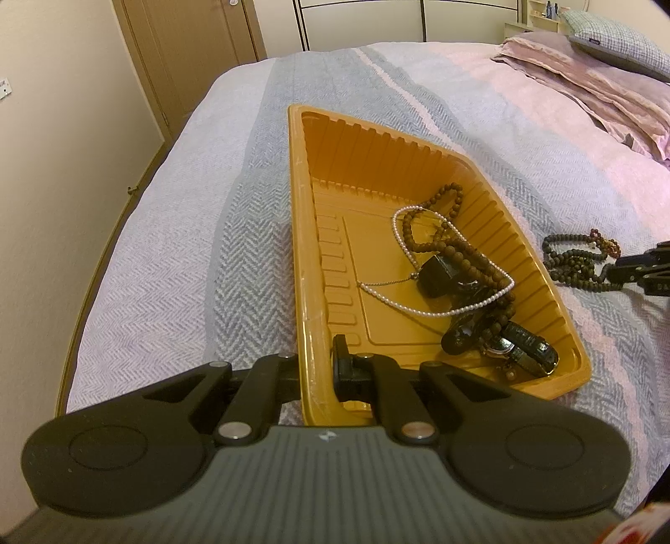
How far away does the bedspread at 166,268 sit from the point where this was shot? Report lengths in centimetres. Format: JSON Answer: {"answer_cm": 28.4}
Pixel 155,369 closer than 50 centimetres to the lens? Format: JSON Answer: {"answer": true}
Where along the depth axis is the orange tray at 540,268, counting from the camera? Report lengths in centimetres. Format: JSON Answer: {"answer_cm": 20.1}
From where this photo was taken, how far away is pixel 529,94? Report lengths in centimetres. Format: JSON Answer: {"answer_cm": 59.5}
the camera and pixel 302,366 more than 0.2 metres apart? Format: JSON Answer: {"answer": false}
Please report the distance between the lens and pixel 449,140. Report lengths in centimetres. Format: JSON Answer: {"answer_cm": 42.9}
